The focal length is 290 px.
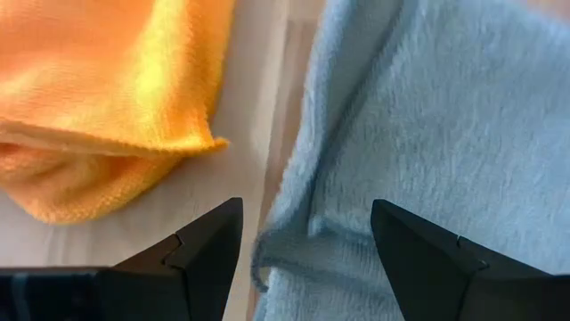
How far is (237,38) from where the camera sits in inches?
5.47

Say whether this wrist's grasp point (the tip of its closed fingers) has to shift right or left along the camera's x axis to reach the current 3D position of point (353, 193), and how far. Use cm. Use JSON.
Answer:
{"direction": "right", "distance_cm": 2.1}

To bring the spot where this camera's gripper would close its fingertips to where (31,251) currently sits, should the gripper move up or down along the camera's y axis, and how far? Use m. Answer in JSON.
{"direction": "down", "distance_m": 0.019}

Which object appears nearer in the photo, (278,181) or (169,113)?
(169,113)

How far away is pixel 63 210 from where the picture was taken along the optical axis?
108mm

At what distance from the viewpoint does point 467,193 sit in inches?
5.47

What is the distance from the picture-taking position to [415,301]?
7.8 centimetres

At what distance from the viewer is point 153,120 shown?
10.6 centimetres

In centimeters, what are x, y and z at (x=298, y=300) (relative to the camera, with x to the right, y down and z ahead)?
(0.5, 6.2, 12.9)

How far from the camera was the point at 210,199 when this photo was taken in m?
0.131

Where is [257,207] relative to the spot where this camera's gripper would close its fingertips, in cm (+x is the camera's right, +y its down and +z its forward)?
(-2.3, 0.1, 2.3)

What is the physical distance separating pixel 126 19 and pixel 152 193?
0.073 metres

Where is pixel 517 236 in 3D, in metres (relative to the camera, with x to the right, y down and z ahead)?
(0.112, 0.036, 0.138)

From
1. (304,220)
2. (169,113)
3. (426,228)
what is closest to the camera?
(426,228)

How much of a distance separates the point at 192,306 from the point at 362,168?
97mm

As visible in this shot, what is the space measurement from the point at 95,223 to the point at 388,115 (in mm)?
142

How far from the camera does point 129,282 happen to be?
40mm

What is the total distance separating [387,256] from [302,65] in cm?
9.5

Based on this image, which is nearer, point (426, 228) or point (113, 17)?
point (426, 228)

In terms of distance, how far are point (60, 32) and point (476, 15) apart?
185 mm

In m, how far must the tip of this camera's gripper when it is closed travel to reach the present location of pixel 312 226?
0.023

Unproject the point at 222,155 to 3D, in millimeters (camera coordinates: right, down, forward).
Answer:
(-30, -3, 133)

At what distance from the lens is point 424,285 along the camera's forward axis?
7.4 centimetres

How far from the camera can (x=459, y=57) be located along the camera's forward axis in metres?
0.142

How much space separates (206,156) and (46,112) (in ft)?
0.192

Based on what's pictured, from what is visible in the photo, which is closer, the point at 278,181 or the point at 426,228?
the point at 426,228

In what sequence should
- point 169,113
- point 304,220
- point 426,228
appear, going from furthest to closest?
point 304,220, point 169,113, point 426,228
